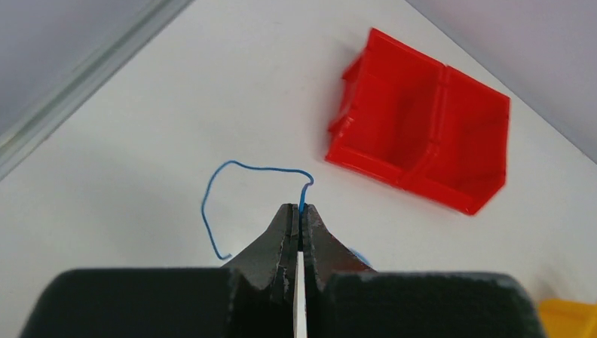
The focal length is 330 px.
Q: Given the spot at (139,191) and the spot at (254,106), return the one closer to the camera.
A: the spot at (139,191)
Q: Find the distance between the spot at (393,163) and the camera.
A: 46.4 cm
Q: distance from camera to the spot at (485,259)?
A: 48.2 cm
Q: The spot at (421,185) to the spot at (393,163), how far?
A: 5.2 cm
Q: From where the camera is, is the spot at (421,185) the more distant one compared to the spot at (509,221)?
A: nope
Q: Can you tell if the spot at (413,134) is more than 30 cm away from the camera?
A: yep
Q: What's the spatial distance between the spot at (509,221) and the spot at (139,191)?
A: 54.3 cm
